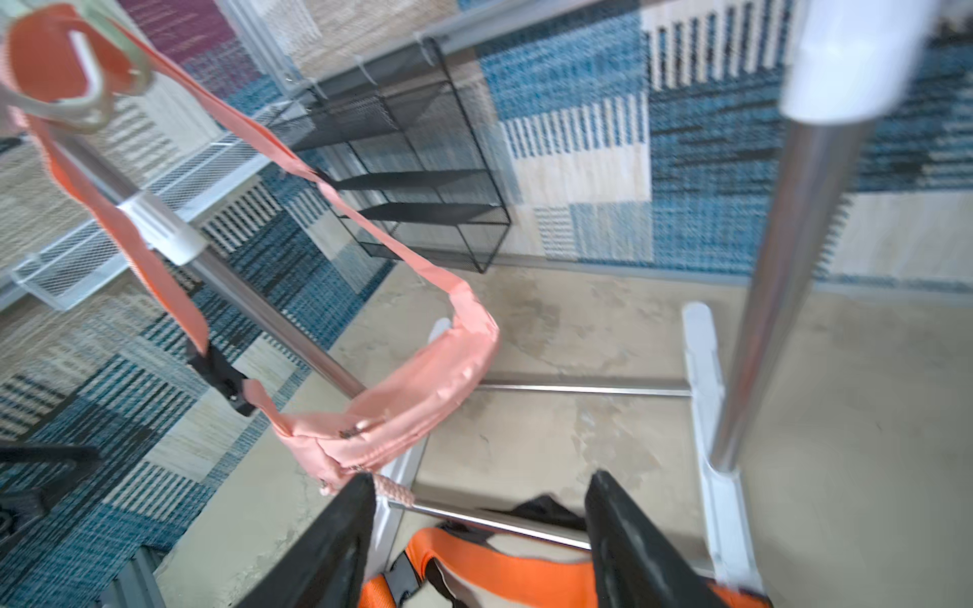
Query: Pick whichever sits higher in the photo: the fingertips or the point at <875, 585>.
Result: The fingertips
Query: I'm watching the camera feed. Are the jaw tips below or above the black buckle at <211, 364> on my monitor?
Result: Below
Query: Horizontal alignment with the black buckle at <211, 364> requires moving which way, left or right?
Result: Left
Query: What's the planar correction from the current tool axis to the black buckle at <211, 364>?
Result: Left 191 millimetres, down 56 millimetres
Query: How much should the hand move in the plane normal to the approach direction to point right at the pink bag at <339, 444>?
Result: Left 124 millimetres, down 147 millimetres
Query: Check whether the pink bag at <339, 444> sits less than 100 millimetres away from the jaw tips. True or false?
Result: False
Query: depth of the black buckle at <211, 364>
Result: About 239 millimetres
